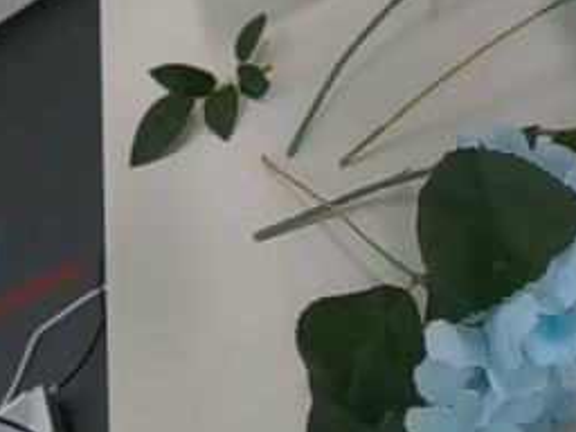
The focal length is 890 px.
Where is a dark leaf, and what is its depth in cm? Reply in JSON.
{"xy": [480, 230], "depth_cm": 41.4}
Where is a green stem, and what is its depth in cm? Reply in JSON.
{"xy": [329, 79], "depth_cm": 66.2}
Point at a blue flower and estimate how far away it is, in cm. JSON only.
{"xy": [507, 381], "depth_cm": 39.6}
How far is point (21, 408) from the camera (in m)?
1.743
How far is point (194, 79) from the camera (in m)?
0.736
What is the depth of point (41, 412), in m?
1.702
